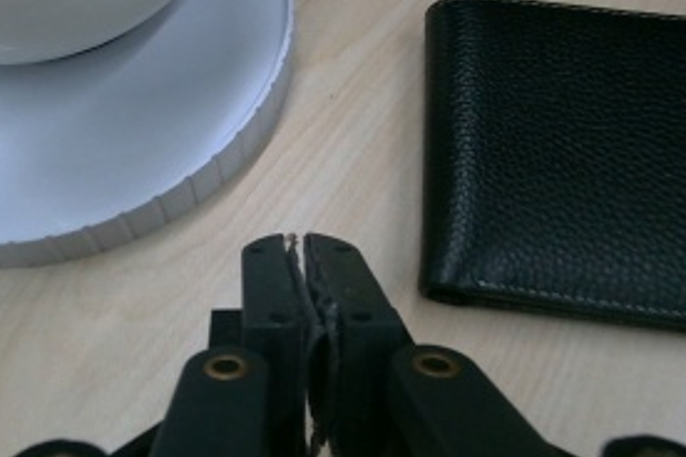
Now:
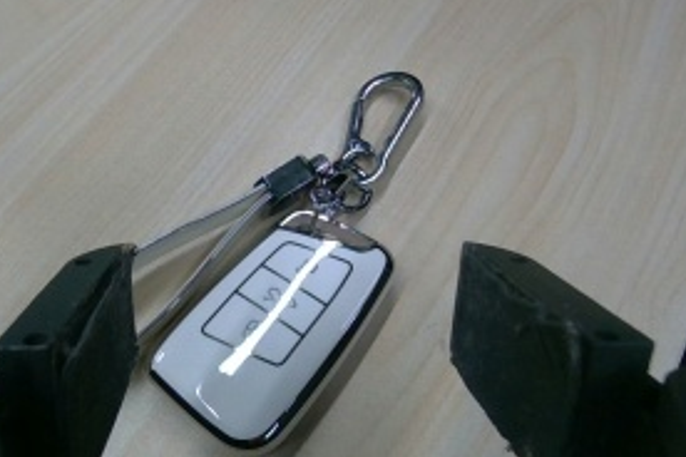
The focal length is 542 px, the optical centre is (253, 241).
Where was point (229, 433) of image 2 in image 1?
out of view
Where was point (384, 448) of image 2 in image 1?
out of view
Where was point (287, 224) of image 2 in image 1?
out of view
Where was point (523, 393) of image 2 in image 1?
on the gripper
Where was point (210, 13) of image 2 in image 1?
hidden
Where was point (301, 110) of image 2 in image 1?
out of view
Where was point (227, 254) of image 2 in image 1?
out of view
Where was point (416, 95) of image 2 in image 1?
out of view
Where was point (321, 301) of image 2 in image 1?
out of view
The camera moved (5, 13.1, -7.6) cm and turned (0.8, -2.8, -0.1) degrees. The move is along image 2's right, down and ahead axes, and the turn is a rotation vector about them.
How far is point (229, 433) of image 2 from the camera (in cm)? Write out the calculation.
In image 1: out of view, so can't triangulate
Depth by eye ≈ 12.8 cm
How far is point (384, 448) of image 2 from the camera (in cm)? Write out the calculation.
In image 1: out of view, so can't triangulate
Depth by eye ≈ 13.8 cm
